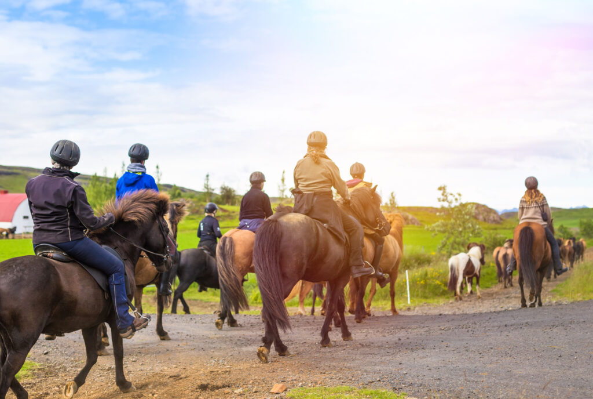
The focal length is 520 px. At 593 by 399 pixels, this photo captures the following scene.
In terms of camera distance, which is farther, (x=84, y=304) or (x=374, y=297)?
(x=374, y=297)

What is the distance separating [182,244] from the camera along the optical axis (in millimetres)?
33312

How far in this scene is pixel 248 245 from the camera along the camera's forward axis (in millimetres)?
10391

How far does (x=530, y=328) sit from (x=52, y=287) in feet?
25.5

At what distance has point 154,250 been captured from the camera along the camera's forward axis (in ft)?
21.4

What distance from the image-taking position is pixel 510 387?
16.6 feet

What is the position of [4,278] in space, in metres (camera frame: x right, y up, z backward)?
(-2.53, -0.69, -4.56)

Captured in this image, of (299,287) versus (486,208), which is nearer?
(299,287)

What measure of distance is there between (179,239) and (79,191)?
31195 mm

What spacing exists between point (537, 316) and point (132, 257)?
814cm

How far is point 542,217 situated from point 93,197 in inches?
1561

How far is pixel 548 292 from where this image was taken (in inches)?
699

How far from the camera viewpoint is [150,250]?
6.50m

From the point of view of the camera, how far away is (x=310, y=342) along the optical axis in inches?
340

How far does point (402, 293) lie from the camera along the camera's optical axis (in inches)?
744

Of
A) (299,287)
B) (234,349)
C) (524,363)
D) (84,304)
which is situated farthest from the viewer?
(299,287)

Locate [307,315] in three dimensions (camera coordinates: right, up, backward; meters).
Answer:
(0.27, -2.95, -13.34)

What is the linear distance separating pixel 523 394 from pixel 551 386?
49 cm

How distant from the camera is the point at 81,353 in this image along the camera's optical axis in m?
8.58

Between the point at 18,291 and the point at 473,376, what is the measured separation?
4.55 metres

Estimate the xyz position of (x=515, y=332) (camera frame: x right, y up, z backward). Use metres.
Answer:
(3.68, -2.22, -8.81)

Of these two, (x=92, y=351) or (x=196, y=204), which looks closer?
(x=92, y=351)

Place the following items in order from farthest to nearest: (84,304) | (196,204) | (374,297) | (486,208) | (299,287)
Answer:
(196,204) → (486,208) → (374,297) → (299,287) → (84,304)
